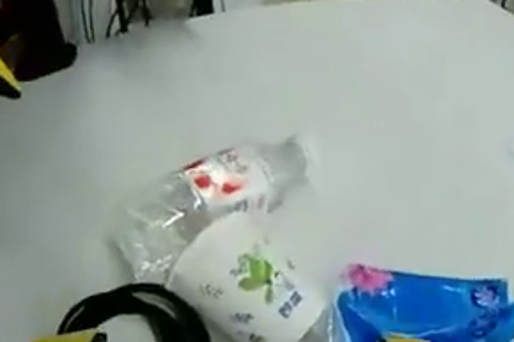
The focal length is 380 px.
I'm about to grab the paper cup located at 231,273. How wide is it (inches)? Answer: 3.2 inches
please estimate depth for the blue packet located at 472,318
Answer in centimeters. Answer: 18.1 centimeters
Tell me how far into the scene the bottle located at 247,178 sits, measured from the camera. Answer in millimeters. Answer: 266 millimeters
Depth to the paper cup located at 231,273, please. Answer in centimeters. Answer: 20.5 centimeters
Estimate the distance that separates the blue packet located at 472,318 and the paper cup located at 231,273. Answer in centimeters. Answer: 15.0 centimeters
